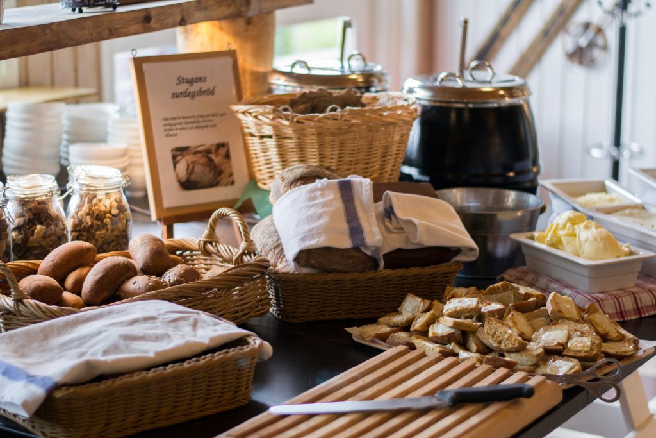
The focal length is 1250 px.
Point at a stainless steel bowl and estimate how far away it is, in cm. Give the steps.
Pixel: (494, 225)
Edge pixels: (487, 188), (500, 272)
Size in the image = √((500 - 487)² + (272 - 188)²) = 85 px
Physical size ≈ 14.9 cm
Distance from the camera = focal length · physical size / size in the image = 1250 · 14.9 / 85 = 219.1 cm
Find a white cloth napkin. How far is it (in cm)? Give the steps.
Pixel: (327, 217)
Edge pixels: (275, 226), (373, 208)
Size in the image = √((373 - 275)² + (226 - 208)²) = 100 px
Physical size ≈ 15.4 cm
Distance from the camera = focal length · physical size / size in the image = 1250 · 15.4 / 100 = 192.5 cm
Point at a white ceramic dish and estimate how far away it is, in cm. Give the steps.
Pixel: (583, 187)
Edge pixels: (540, 185), (639, 199)
Size in the image = √((639 - 540)² + (199 - 185)²) = 100 px
Physical size ≈ 18.9 cm
Distance from the camera = focal length · physical size / size in the image = 1250 · 18.9 / 100 = 236.2 cm
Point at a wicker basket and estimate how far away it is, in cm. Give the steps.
Pixel: (354, 292)
Edge pixels: (271, 302), (453, 279)
Size in the image = √((453 - 271)² + (302 - 279)²) = 183 px
Physical size ≈ 28.7 cm
Distance from the camera = focal length · physical size / size in the image = 1250 · 28.7 / 183 = 196.0 cm
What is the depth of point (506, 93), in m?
2.403
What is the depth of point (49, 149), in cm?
250.8
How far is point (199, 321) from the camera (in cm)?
168.5
